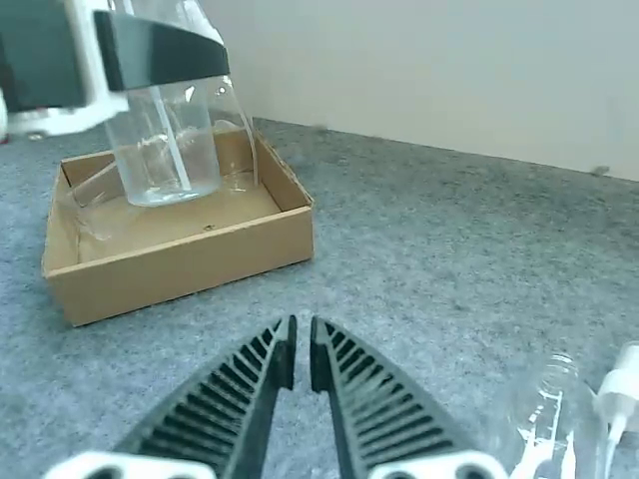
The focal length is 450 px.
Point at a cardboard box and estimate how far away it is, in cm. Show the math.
Pixel: (181, 261)
Opposite edges: (44, 251), (295, 178)
Apparent size = sqrt((295 - 44)^2 + (251 - 178)^2) = 261 px
True size: about 15.6 cm
Distance from the camera = focal length * true size / apparent size = 450 * 15.6 / 261 = 26.9 cm
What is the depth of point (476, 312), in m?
0.264
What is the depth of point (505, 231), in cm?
32.7
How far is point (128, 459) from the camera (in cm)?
7.3
